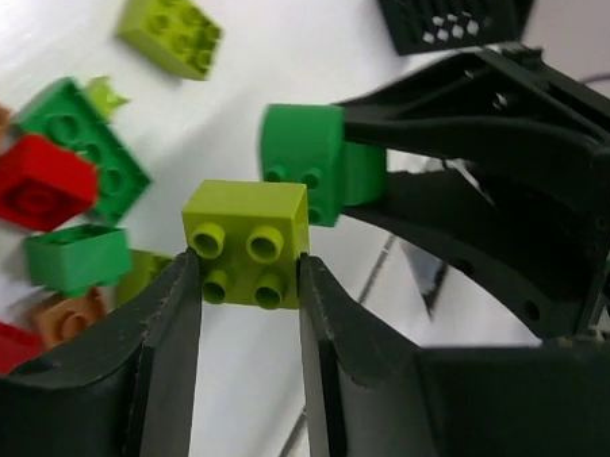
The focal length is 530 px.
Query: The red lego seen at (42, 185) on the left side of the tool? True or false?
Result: True.
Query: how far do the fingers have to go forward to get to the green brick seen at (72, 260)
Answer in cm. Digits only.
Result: 3.5
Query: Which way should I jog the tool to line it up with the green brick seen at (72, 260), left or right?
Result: left
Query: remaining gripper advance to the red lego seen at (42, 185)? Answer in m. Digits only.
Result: 0.052
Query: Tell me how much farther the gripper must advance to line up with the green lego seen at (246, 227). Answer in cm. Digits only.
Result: 0.7
